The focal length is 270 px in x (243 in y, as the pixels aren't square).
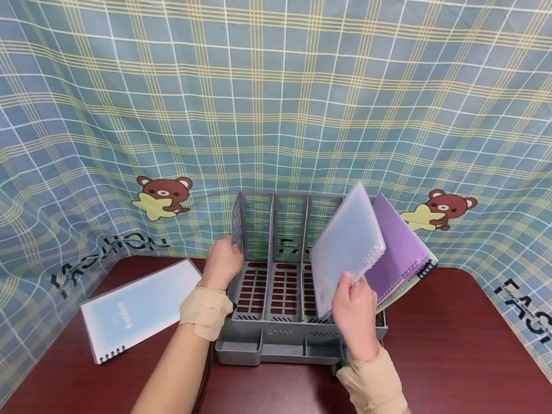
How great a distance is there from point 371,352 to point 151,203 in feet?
1.749

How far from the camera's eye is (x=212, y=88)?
1.421 feet

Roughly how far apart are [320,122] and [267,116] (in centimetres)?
9.5

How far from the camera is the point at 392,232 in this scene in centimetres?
53.4

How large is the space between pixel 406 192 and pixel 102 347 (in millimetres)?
732

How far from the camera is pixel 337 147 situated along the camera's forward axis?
1.715 ft

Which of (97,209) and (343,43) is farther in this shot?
(97,209)

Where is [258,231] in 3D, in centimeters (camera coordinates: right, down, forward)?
(-4.4, 7.2, 72.8)

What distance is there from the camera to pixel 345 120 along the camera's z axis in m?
0.474

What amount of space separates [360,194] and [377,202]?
0.450 feet

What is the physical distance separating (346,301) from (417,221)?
345 mm

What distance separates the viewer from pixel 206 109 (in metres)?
0.461

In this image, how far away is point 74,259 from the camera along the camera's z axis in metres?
0.631

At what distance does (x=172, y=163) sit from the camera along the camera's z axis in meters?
0.555

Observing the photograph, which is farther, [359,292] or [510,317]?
[510,317]

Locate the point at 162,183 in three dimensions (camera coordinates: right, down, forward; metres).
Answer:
(-0.235, -0.054, 0.583)

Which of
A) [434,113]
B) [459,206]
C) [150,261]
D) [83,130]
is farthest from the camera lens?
[150,261]

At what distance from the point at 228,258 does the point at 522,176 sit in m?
0.611

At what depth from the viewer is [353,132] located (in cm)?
49.6

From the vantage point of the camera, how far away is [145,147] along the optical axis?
52.0cm

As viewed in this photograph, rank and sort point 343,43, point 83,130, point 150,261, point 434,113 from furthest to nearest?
point 150,261
point 83,130
point 434,113
point 343,43

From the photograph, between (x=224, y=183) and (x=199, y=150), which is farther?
(x=224, y=183)

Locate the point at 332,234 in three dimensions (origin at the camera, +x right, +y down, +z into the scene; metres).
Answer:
(0.119, 0.064, 0.560)
